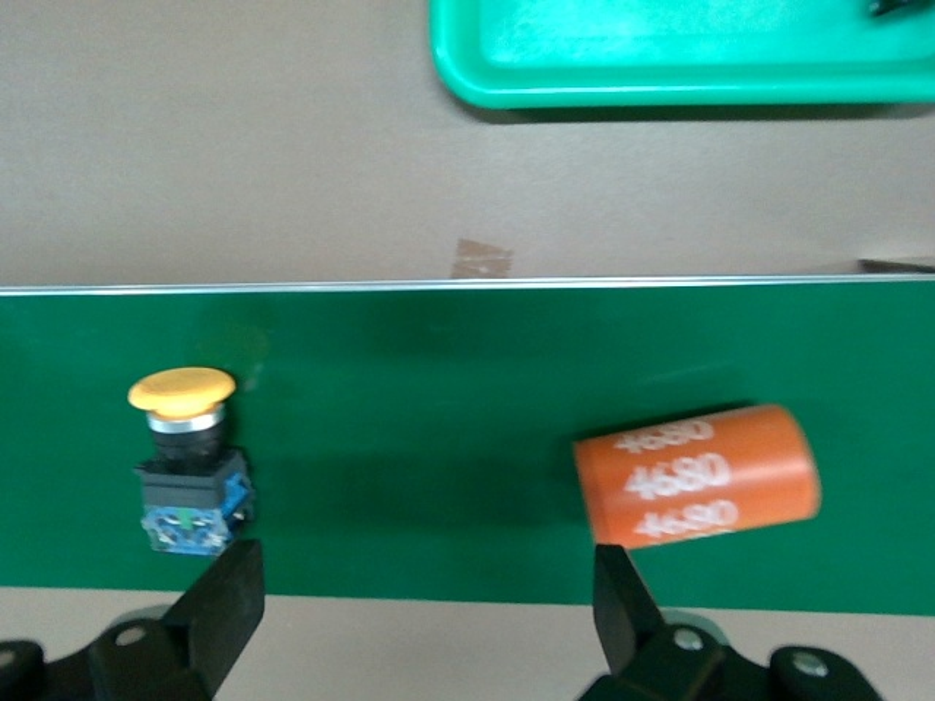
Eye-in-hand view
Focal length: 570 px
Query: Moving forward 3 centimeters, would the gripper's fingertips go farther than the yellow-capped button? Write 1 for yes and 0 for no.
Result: 0
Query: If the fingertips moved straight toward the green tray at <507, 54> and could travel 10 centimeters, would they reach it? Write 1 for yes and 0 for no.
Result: 0
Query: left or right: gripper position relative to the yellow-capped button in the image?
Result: right
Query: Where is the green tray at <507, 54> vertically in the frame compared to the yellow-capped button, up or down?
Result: up
